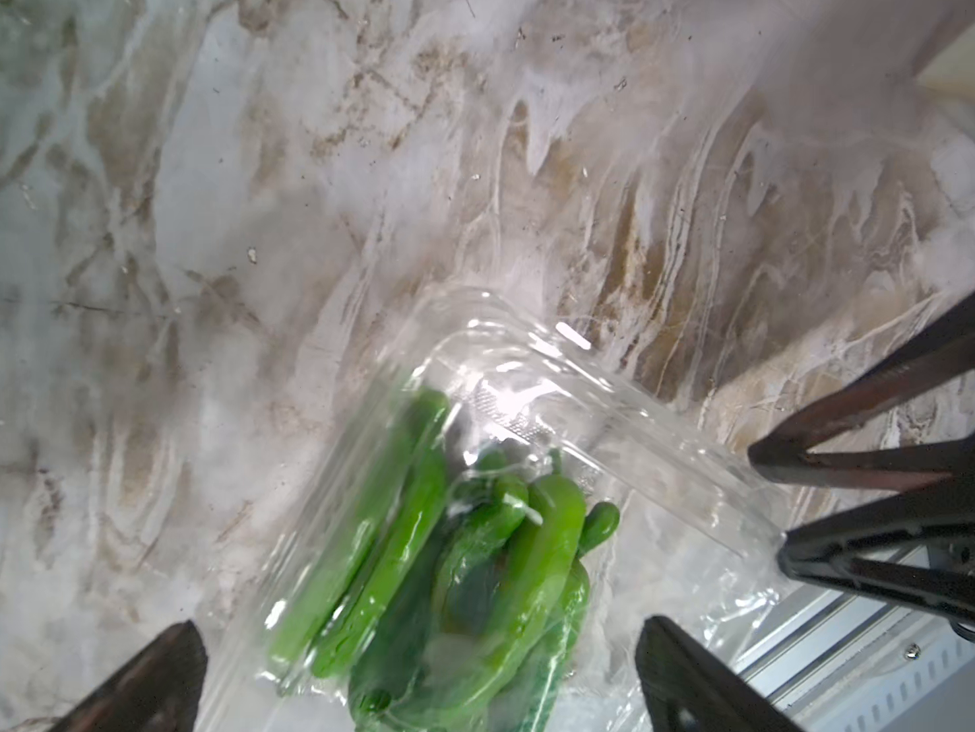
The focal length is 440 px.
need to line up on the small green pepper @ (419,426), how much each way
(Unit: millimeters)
Left by 2 mm; up by 5 mm.

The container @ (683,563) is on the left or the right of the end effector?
Right.

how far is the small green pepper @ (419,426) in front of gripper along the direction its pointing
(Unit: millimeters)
Approximately 74 mm.

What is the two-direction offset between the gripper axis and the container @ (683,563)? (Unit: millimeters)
Right by 122 mm; down by 75 mm.

